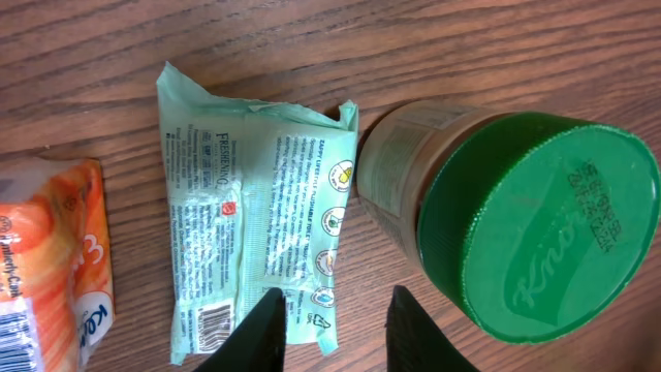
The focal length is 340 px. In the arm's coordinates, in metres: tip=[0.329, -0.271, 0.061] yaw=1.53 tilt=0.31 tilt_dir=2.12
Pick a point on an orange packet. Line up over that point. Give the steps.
Orange packet: pixel (56, 275)
Where the gripper would land: (301, 240)
Gap right in the picture ≈ -0.075 m
Gap up in the picture ≈ 0.007 m (as if seen from straight overhead; perspective puts the point's pixel below the landing spot)
Picture right, in the arm's axes = (cos(yaw), sin(yaw)) = (cos(1.53), sin(1.53)) = (0.041, 0.999)
Picture up, in the arm's axes = (-sin(yaw), cos(yaw)) = (-0.999, 0.041)
Move = gap right * picture right + gap up * picture up = -0.075 * (0.041, 0.999) + 0.007 * (-0.999, 0.041) = (-0.010, -0.075) m
Goal = tip + move = (0.329, -0.271) + (-0.010, -0.075) = (0.319, -0.346) m
Distance to move = sqrt((-0.010)^2 + (-0.075)^2) = 0.076 m
Lined up to begin with (within 0.02 m)? 0.076 >= 0.02, so no
